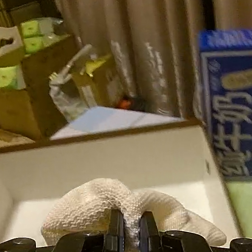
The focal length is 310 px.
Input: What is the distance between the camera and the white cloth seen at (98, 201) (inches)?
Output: 5.4 in
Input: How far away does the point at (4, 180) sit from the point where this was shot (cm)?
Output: 51.0 cm
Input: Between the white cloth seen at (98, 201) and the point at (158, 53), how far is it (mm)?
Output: 1665 mm
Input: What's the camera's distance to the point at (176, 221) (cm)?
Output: 13.6 cm
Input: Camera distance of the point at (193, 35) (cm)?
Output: 147.2 cm
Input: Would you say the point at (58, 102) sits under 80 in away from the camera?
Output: yep
